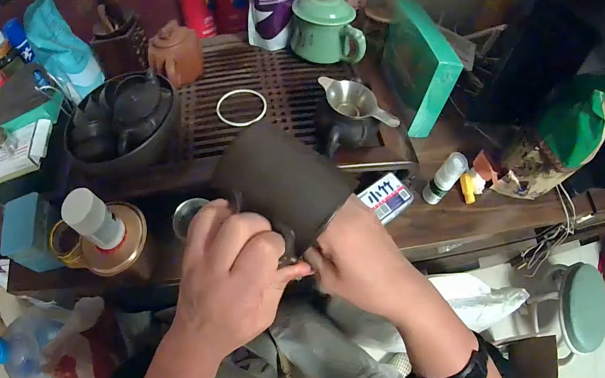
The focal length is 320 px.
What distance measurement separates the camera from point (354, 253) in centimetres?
22.4

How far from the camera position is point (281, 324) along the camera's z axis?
1.903ft

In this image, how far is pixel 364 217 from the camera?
238mm

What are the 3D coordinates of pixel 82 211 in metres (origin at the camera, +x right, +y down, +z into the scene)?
(-0.225, 0.017, 0.277)

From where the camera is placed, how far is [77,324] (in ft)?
1.415

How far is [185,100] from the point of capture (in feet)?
1.478

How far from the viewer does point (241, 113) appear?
448mm

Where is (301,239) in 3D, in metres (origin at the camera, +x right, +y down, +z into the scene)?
(0.000, 0.037, 0.238)

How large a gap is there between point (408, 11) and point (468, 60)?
0.208 meters

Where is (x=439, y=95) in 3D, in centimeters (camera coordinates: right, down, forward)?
(20.6, -14.3, 44.1)

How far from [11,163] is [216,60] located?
365mm

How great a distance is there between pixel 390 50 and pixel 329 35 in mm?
146

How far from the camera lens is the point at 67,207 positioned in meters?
0.274

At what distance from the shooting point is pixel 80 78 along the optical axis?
0.384m

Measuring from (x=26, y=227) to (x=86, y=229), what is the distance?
16.1cm

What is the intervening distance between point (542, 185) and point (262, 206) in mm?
465

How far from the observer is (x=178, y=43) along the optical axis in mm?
418

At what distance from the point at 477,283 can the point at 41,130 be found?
0.830 m
